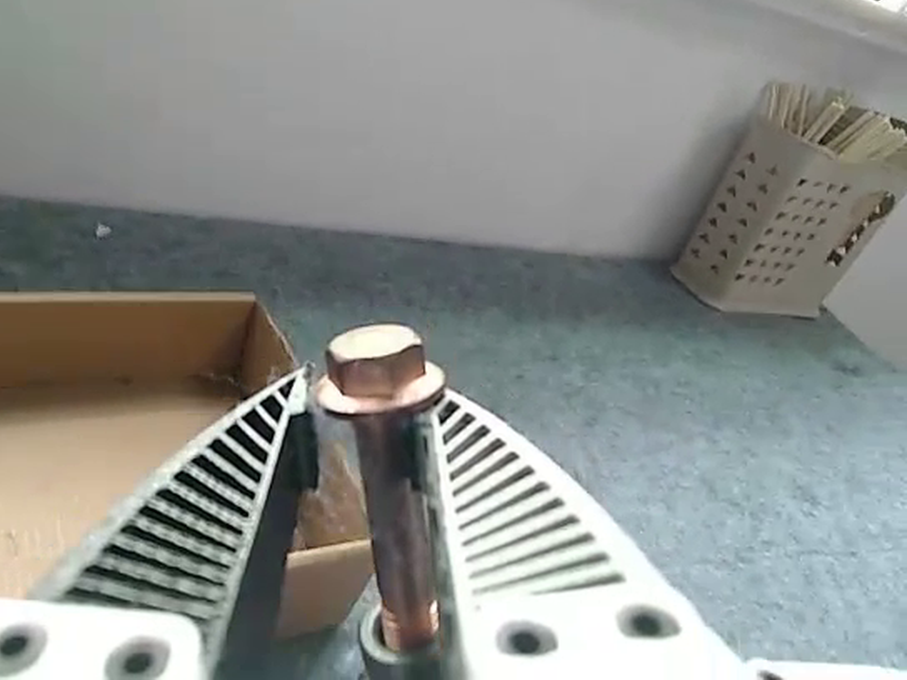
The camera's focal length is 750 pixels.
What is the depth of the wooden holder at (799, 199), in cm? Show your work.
True span ≈ 15.2 cm
Edge pixels: (743, 311), (830, 152)
Apparent span = √((830 - 743)² + (311 - 152)²) = 181 px
Depth = focal length · true span / apparent span = 750 · 15.2 / 181 = 63.0 cm
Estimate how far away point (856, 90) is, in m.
0.693
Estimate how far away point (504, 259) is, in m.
0.600
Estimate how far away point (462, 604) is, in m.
0.078
